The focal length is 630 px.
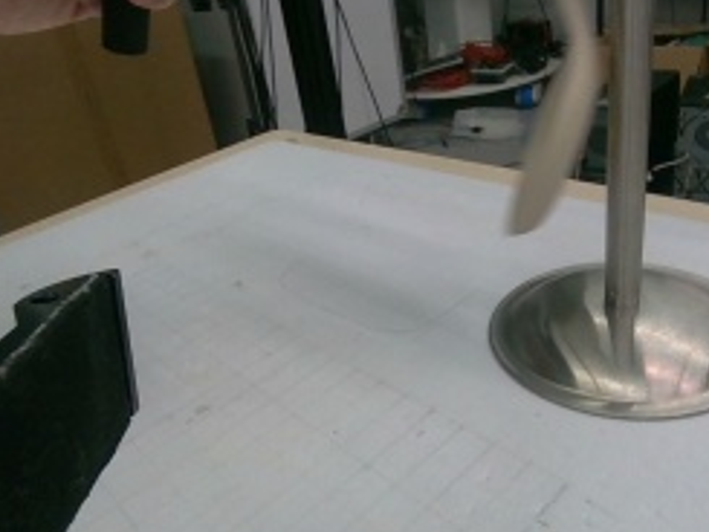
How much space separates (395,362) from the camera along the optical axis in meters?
0.37

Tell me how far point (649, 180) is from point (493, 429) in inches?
65.86

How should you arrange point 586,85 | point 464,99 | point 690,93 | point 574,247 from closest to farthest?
point 586,85
point 574,247
point 690,93
point 464,99

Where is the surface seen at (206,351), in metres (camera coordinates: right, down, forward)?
(-0.096, 0.056, 0.410)

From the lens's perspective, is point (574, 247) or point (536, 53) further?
point (536, 53)

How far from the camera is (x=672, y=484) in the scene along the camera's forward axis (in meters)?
0.26

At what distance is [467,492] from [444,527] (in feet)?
0.07

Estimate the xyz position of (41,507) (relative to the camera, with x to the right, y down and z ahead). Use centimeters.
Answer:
(-3.5, 2.7, 6.9)

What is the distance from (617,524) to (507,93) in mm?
3015

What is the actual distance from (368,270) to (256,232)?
0.470 ft

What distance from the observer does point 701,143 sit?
5.393ft

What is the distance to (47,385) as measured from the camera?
0.07 meters

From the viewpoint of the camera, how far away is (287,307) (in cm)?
44.2

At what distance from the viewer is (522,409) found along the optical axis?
0.32m

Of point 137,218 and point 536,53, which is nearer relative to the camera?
point 137,218

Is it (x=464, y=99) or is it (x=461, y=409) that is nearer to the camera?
(x=461, y=409)

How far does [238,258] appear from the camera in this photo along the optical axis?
0.53 metres

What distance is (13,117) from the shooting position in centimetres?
184.0

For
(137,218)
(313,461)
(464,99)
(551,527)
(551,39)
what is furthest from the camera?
(551,39)

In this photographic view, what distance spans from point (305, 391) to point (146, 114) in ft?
6.27

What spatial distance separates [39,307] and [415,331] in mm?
326

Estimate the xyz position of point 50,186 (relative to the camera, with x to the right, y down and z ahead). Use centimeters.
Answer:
(-94.4, -24.8, 195.8)

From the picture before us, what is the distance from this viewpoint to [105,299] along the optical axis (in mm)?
87
